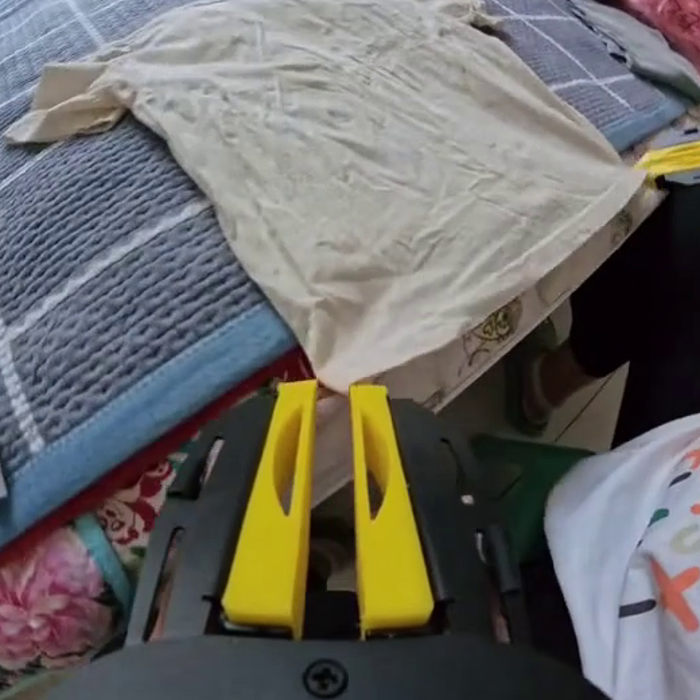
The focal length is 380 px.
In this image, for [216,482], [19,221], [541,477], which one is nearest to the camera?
[216,482]

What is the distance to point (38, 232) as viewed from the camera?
0.221 metres

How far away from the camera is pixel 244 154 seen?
0.259 meters

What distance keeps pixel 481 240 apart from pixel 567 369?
0.476 meters

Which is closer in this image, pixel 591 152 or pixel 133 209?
pixel 133 209

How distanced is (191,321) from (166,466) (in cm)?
8.6

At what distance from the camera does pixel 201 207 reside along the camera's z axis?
0.244m

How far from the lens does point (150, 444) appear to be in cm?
18.8

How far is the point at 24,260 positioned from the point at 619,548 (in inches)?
19.94

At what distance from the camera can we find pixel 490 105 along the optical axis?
0.318m

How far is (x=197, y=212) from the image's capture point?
0.793ft

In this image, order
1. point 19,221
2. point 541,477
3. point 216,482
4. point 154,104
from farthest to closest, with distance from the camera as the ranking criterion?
point 541,477 → point 154,104 → point 19,221 → point 216,482

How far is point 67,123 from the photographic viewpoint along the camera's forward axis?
0.834 ft

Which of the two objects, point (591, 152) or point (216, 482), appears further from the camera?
point (591, 152)

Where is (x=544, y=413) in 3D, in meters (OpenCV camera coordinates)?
(0.395, 0.121, 0.703)

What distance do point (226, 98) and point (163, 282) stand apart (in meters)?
0.195

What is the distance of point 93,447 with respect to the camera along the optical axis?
17.9 centimetres

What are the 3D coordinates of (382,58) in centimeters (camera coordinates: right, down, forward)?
(3.6, -29.4, 32.0)

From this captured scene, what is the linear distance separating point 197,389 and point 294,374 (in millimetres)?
57

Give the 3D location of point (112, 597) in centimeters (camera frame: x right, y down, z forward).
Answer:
(-14.7, 15.0, 17.2)

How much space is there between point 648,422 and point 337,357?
38.1 cm

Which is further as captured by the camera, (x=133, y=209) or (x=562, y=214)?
(x=562, y=214)

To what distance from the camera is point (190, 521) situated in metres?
0.071
